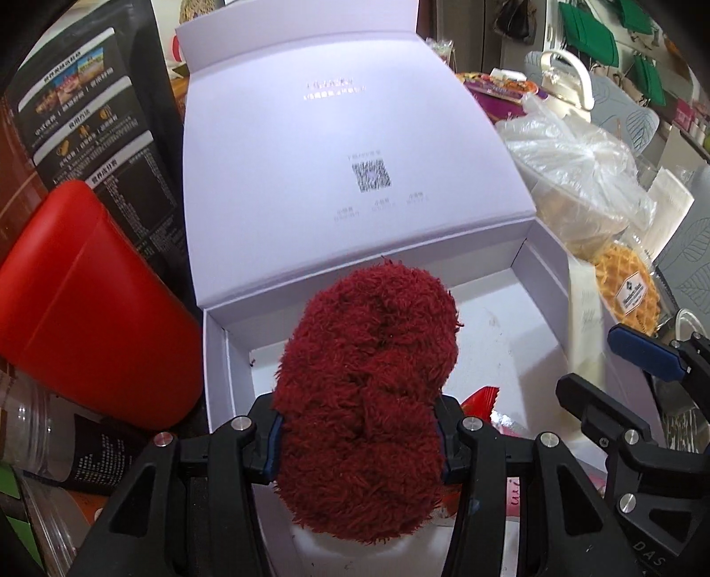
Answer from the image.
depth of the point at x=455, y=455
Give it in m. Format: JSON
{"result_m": 0.07}
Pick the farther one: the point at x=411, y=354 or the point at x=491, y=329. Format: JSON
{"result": "point at x=491, y=329"}
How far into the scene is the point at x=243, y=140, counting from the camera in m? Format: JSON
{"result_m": 0.14}
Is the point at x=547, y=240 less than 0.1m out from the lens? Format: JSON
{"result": false}
